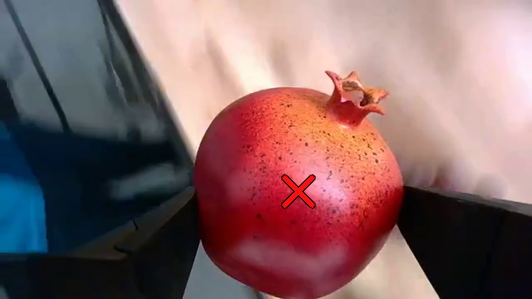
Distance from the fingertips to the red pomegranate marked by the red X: 0.032 m.
